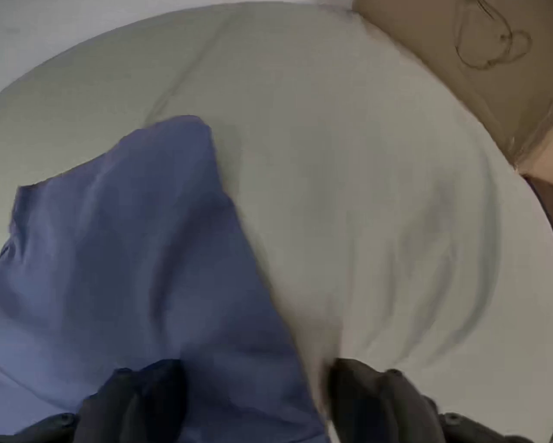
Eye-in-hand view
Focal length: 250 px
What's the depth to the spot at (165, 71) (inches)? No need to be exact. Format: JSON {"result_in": 9}
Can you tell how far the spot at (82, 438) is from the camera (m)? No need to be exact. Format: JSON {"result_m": 0.03}
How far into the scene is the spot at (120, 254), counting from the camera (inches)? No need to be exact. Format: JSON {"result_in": 5}
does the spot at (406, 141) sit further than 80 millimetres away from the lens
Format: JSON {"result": true}
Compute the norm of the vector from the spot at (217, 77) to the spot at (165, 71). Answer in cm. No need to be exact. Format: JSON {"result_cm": 7}
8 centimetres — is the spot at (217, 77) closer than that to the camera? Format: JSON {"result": false}
